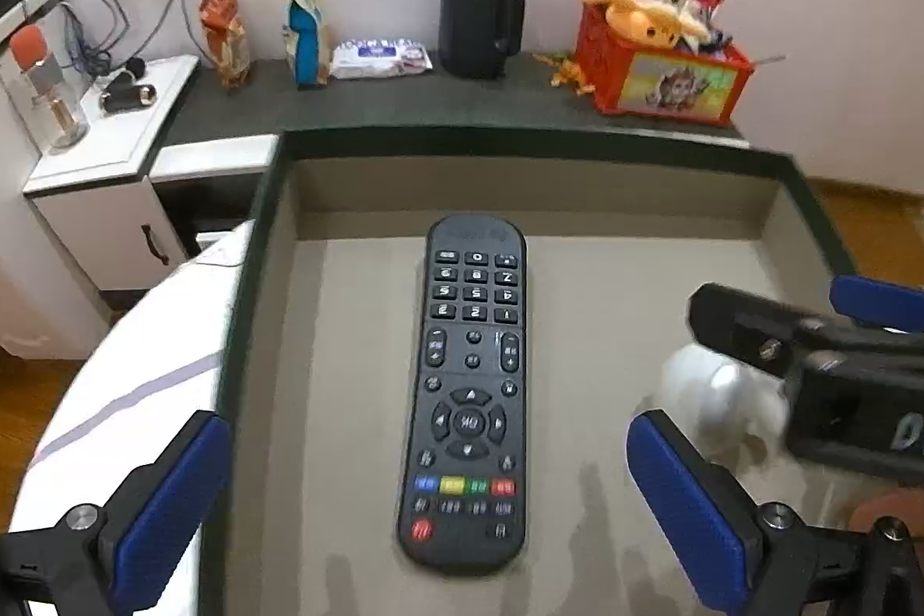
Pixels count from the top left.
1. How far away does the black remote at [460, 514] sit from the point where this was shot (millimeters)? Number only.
153
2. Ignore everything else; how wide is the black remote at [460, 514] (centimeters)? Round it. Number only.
4
